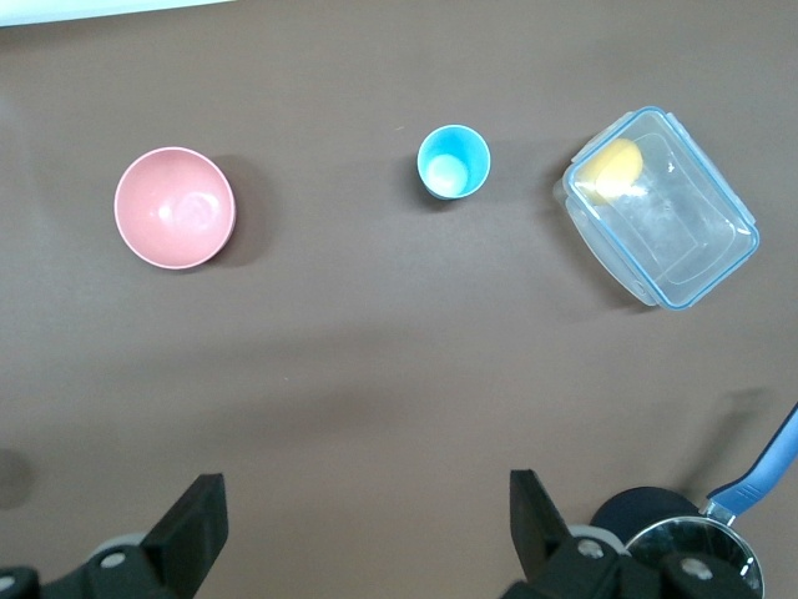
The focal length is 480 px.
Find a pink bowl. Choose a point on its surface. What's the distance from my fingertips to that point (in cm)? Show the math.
Where the fingertips would meet: at (369, 477), depth ≈ 16.4 cm
Pink bowl: at (172, 202), depth ≈ 57.1 cm
Forward = object depth - fingertip depth = 57.1 - 16.4 = 40.7 cm
Right of the fingertips ≈ -26.1 cm
Down from the fingertips ≈ -17.7 cm
Straight-line distance = √(forward² + right² + down²) = √(40.7² + (-26.1)² + (-17.7)²) = 51.5 cm
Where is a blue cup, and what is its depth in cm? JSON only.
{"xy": [453, 155], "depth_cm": 57.9}
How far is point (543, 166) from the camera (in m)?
0.588
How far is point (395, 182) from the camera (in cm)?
58.8
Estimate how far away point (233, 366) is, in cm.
60.0
